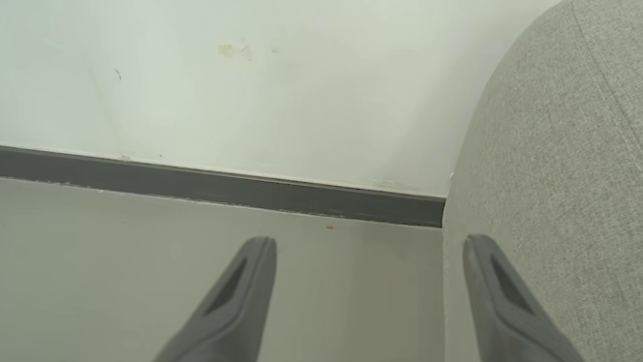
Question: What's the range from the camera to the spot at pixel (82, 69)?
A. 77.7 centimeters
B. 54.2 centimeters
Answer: B. 54.2 centimeters

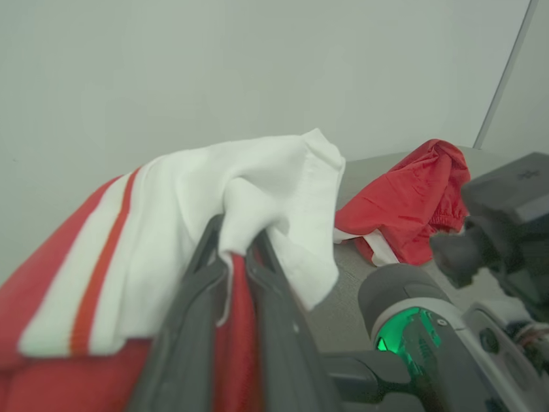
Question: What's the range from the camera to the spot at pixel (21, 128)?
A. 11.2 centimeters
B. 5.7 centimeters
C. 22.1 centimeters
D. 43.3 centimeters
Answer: D. 43.3 centimeters

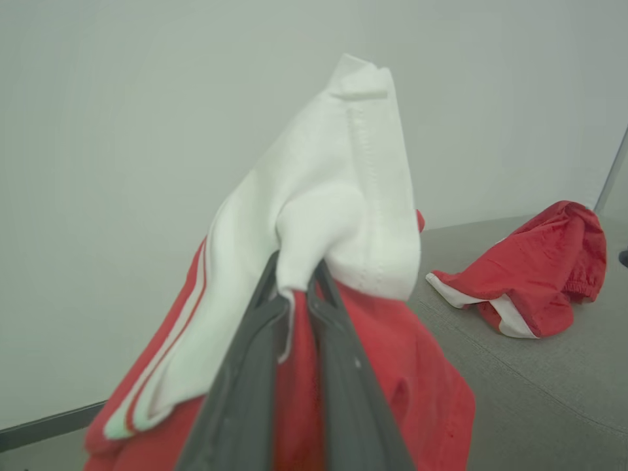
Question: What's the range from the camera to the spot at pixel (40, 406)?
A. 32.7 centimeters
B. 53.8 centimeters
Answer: B. 53.8 centimeters

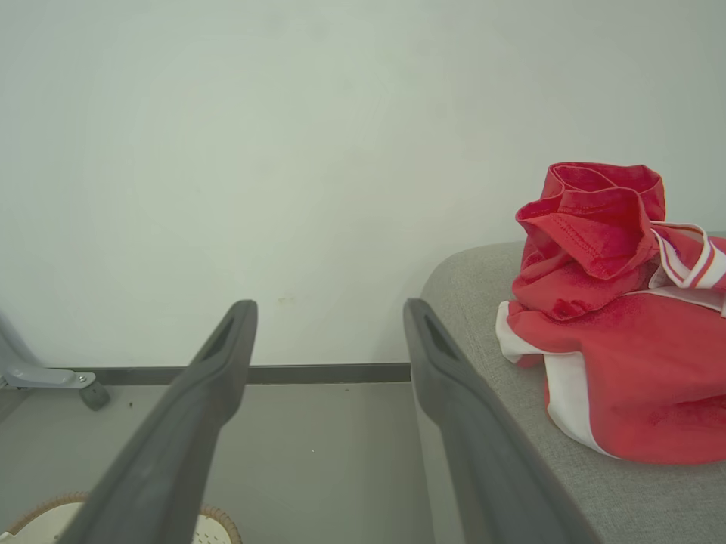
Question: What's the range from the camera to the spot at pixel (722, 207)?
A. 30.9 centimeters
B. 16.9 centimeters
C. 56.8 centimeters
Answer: C. 56.8 centimeters

